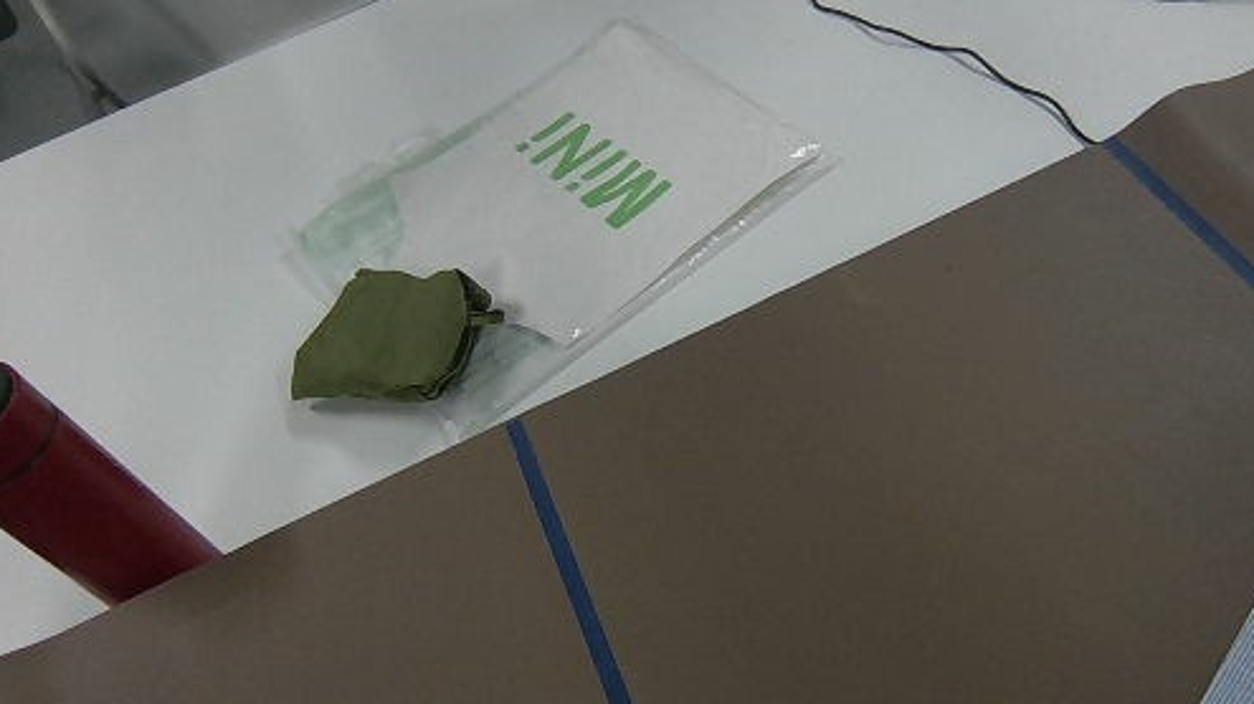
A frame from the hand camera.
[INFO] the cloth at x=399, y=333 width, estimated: 4.9 in
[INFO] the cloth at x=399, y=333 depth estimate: 32.6 in
